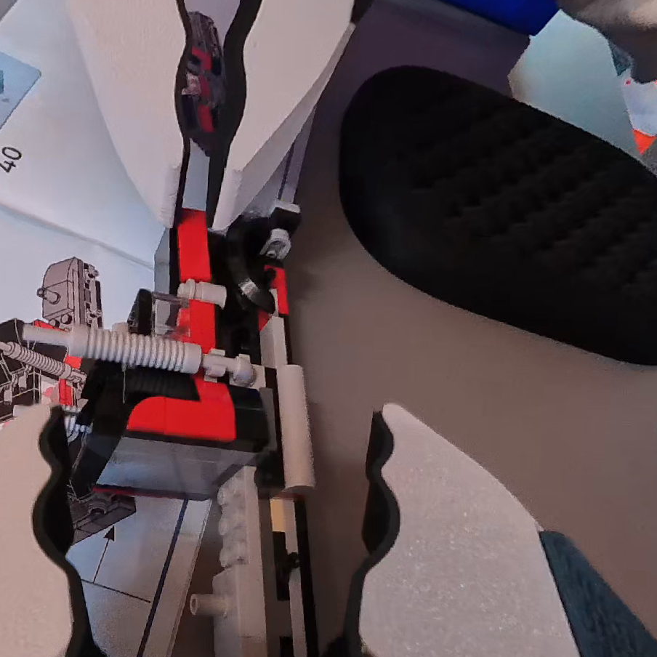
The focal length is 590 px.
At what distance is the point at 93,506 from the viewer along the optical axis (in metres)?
0.14

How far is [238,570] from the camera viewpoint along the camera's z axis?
0.12 m

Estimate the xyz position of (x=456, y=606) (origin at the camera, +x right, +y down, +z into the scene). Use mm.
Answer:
(17, 37, 75)

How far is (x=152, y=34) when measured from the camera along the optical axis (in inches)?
5.37

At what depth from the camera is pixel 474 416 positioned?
0.23m

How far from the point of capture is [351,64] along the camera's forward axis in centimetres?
32.4

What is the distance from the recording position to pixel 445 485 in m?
0.10

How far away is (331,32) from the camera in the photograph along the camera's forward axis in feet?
0.49

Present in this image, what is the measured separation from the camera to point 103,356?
0.12 meters

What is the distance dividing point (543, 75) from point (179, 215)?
31.3 centimetres

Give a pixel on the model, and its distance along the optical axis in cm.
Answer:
[203,403], 12.6 cm

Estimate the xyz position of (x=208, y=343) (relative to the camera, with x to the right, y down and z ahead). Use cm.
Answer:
(-3.0, 0.5, 14.3)
